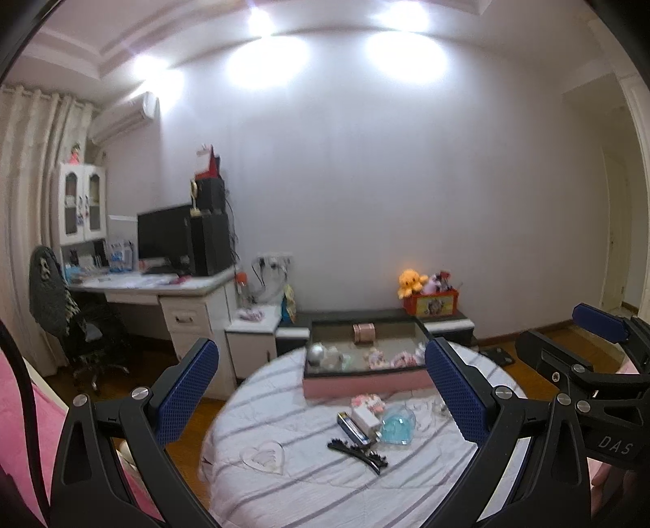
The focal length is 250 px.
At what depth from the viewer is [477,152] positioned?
4.404 feet

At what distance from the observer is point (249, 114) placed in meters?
1.416

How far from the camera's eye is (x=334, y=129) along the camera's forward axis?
1.402m

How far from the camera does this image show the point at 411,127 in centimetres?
136.0

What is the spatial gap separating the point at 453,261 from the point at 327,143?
43.87 inches

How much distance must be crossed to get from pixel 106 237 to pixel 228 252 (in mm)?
1396

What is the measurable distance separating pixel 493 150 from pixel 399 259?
1.100m

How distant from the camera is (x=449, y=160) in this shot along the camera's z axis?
54.16 inches

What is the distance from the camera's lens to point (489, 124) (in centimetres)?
128.9

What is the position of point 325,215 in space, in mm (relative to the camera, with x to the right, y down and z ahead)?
(36, -319, 1504)

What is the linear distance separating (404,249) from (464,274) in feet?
1.599

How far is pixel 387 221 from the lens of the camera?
4.864ft

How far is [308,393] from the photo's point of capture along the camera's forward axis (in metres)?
0.398

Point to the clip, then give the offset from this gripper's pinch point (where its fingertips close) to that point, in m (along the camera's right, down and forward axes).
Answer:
(358,452), offset (0.052, 0.213, 0.134)

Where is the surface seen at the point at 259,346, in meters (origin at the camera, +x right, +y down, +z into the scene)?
(-0.326, 0.431, 1.290)

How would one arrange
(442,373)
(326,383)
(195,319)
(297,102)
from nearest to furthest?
1. (442,373)
2. (326,383)
3. (195,319)
4. (297,102)

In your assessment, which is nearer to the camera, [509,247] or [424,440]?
[424,440]

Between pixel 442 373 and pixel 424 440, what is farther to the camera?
pixel 424 440
